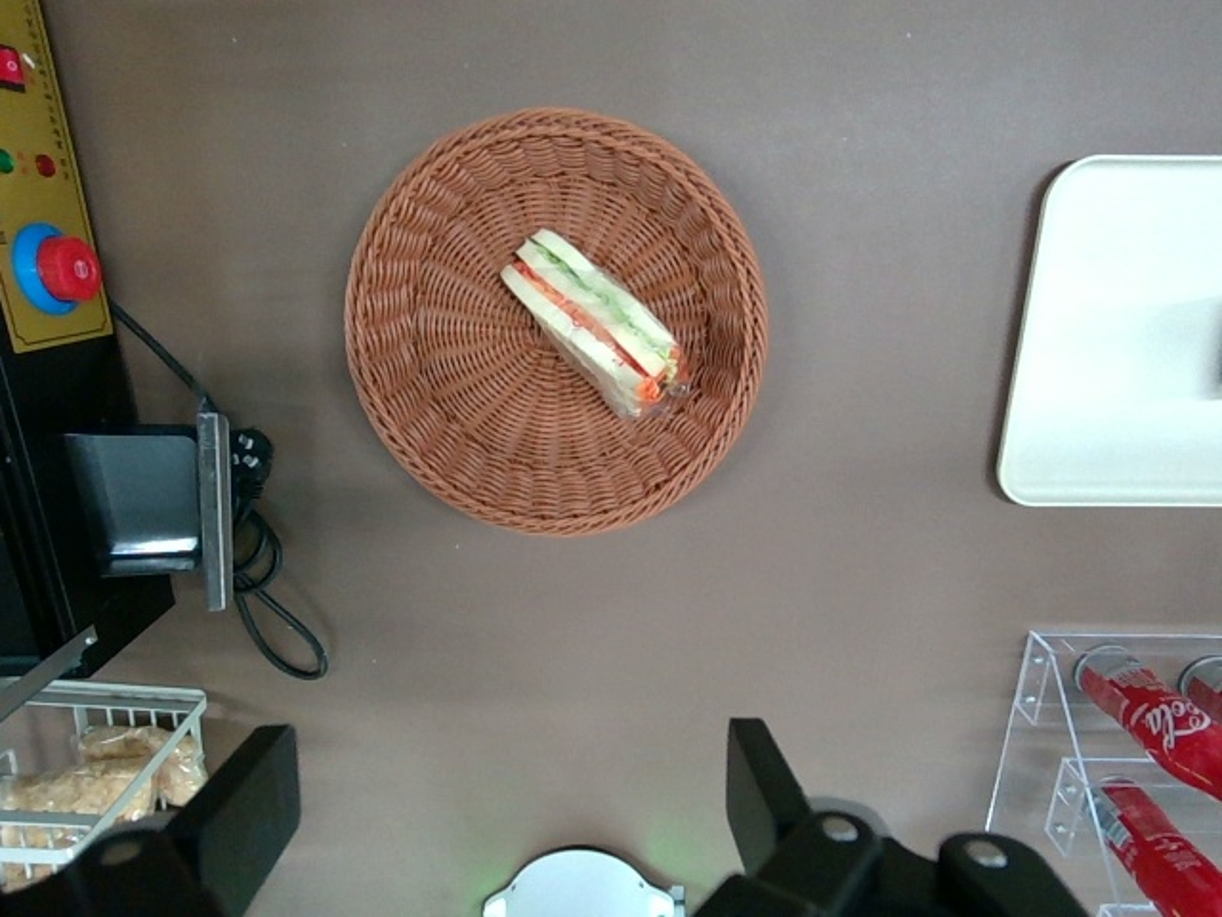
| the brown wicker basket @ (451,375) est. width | 11.3 inches |
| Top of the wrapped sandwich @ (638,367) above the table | 5.2 inches |
